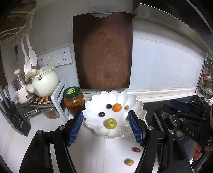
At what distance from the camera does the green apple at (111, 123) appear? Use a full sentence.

The green apple at (111, 123) is at a depth of 0.306 meters.

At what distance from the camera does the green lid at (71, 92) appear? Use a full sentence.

The green lid at (71, 92) is at a depth of 0.334 meters.

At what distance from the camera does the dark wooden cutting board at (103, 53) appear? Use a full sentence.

The dark wooden cutting board at (103, 53) is at a depth of 0.335 meters.

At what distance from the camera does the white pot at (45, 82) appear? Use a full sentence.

The white pot at (45, 82) is at a depth of 0.291 meters.

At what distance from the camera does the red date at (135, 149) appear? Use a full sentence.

The red date at (135, 149) is at a depth of 0.230 meters.

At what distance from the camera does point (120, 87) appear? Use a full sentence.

Point (120, 87) is at a depth of 0.425 meters.

